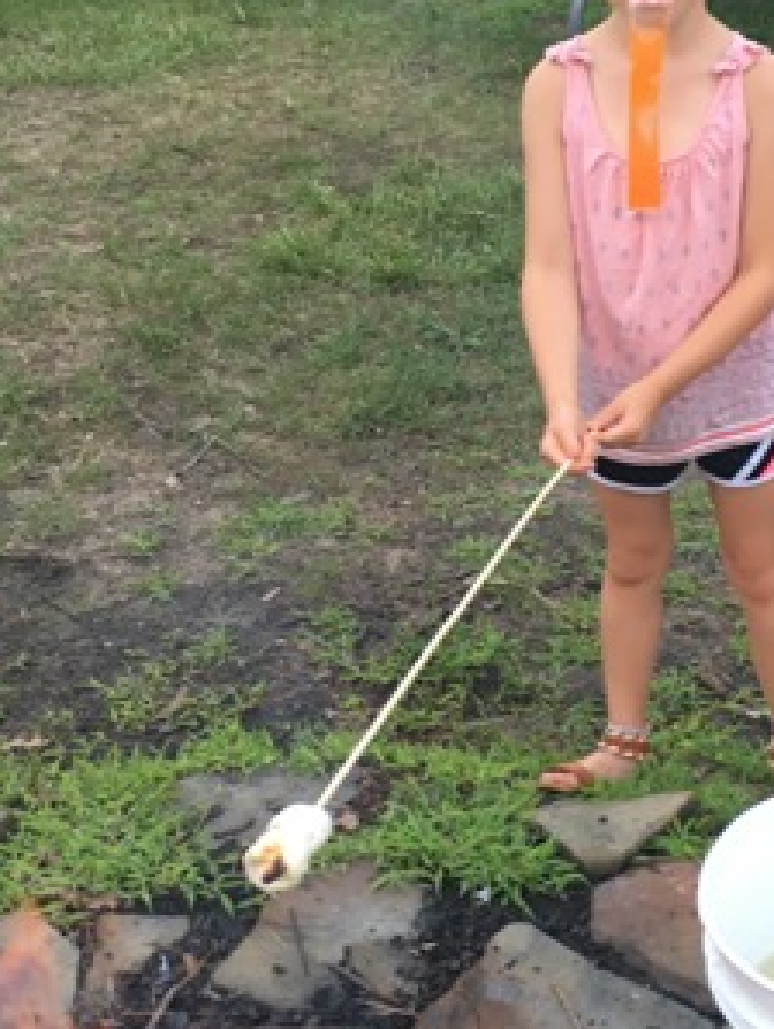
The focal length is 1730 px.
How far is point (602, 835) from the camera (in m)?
2.81
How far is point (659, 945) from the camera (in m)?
2.61
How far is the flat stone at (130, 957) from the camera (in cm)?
262.3
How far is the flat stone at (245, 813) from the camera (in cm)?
294.5
